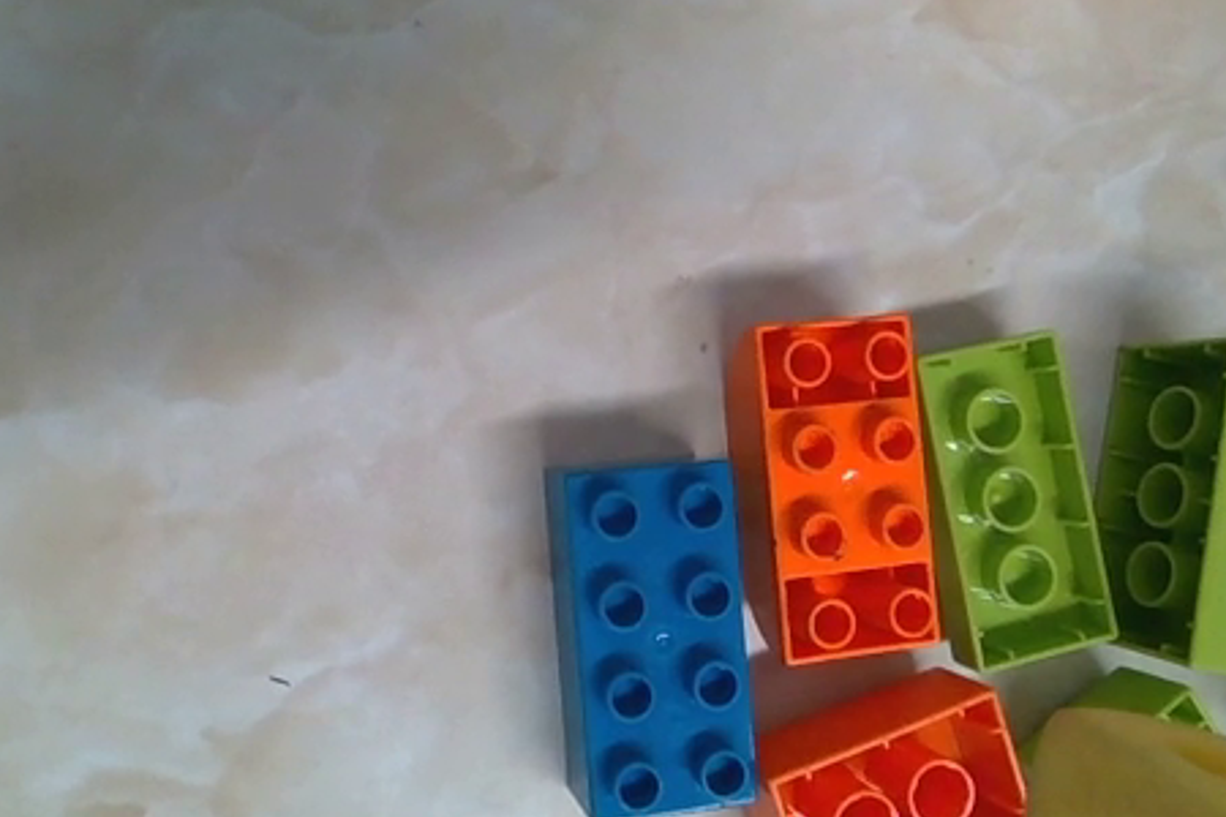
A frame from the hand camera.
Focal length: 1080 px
(1) Does dragging the small lime green plastic brick at <1202, 483> rightward take it away from the middle of the image?
[1] no
[2] yes
Solution: 2
(2) If someone pokes the left side of the small lime green plastic brick at <1202, 483> from the camera's perspective, does it slide closer or farther with respect to the blue lego at <647, 543>?
[1] farther
[2] closer
Solution: 1
